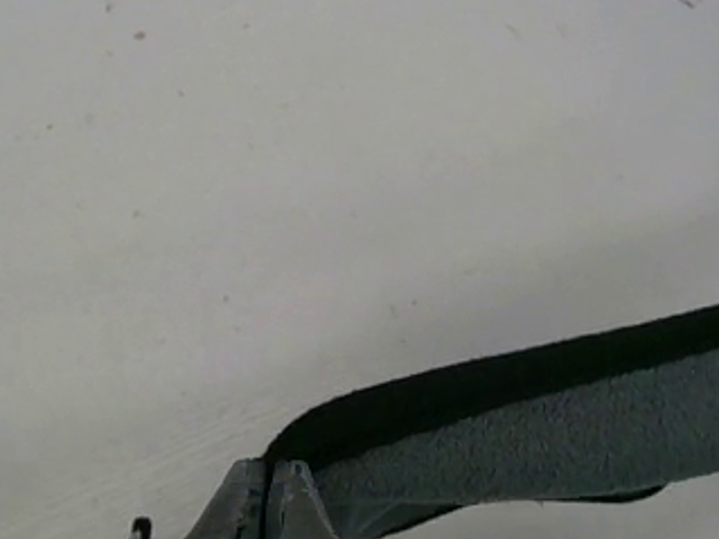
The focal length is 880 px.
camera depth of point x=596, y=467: 19.2 centimetres
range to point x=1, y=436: 42.7 centimetres
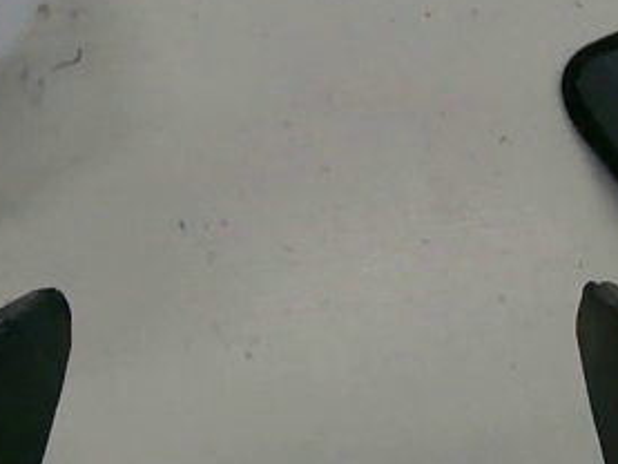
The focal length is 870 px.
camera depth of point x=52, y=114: 39.0 centimetres
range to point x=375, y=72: 41.6 centimetres
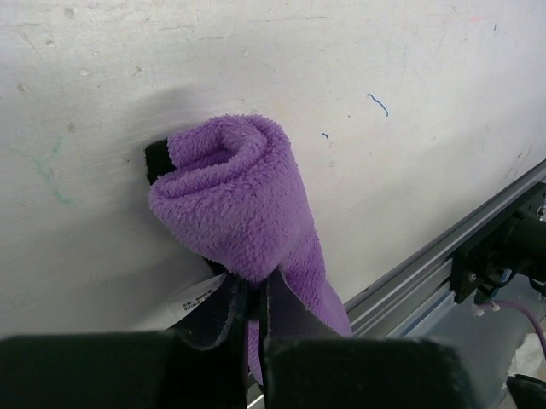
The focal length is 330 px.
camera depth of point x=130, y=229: 13.0 centimetres
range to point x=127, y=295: 13.8 centimetres
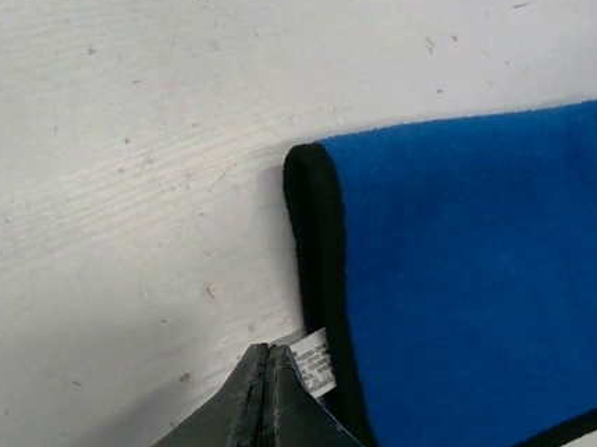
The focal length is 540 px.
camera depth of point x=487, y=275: 22.0 centimetres
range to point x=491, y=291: 22.1 centimetres
